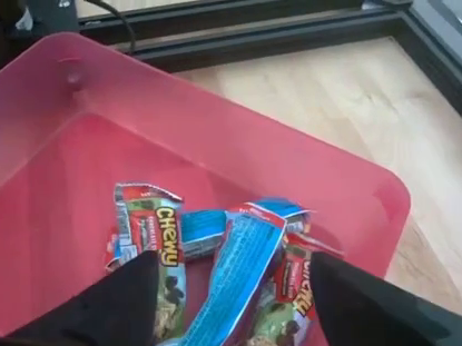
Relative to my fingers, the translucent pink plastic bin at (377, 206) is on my right.
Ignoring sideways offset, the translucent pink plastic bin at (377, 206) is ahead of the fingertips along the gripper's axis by ten centimetres.
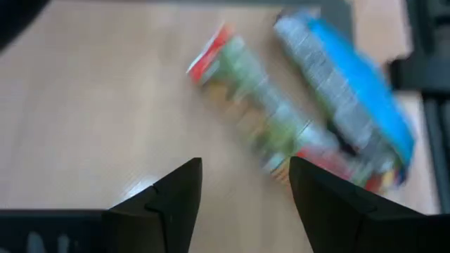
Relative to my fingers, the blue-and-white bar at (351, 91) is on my right.
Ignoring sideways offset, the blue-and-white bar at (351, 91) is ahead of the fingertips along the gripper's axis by four centimetres.
